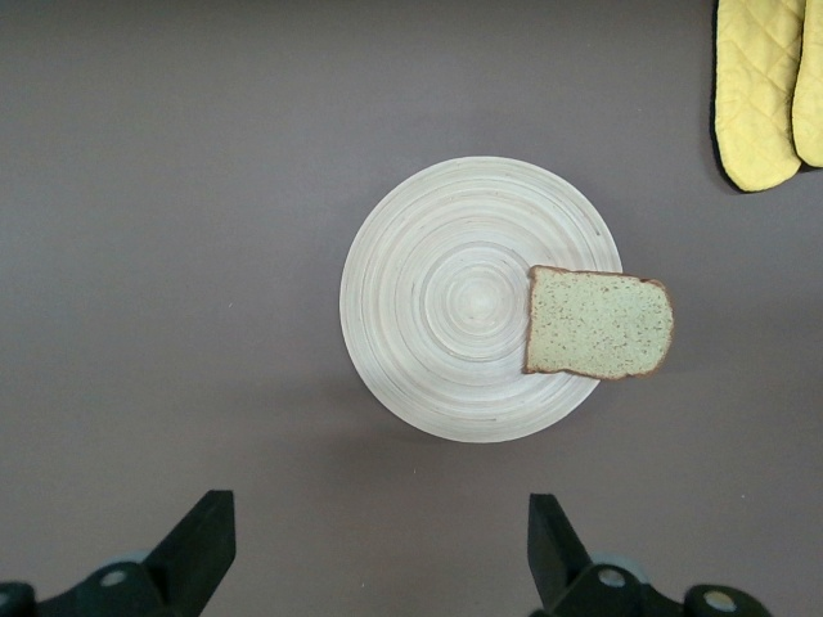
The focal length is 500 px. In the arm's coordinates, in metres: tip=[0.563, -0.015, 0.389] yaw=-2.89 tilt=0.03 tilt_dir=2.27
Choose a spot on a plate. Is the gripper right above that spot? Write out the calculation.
Plate: pixel (444, 334)
Spot straight below the gripper: (402, 332)
Gap right in the image ≈ 0.045 m
Gap up in the image ≈ -0.004 m
Image right, in the arm's axes = (cos(yaw), sin(yaw)) = (cos(-2.89), sin(-2.89)) = (-0.969, -0.249)
Image up, in the arm's axes = (-sin(yaw), cos(yaw)) = (0.249, -0.969)
Move = gap right * image right + gap up * image up = 0.045 * (-0.969, -0.249) + (-0.004) * (0.249, -0.969) = (-0.045, -0.007) m
New position = tip + move = (0.563, -0.015) + (-0.045, -0.007) = (0.518, -0.022) m
Length of the move = sqrt((-0.045)^2 + (-0.007)^2) = 0.046 m
Lined up (within 0.02 m)? 0.046 >= 0.02, so no
